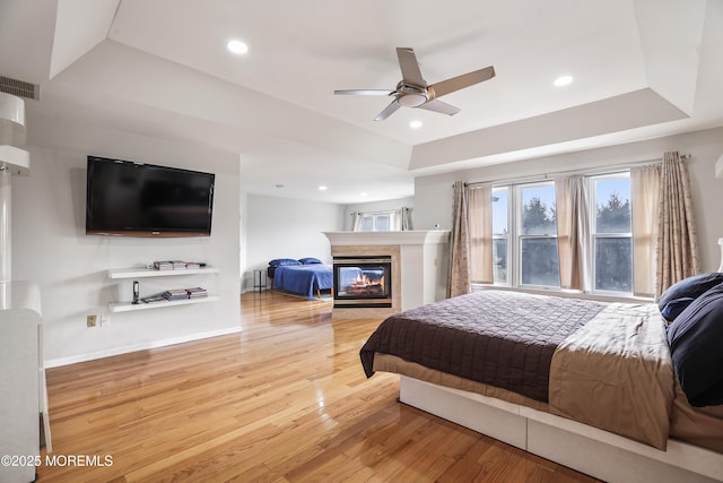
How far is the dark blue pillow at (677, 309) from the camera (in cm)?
215.8
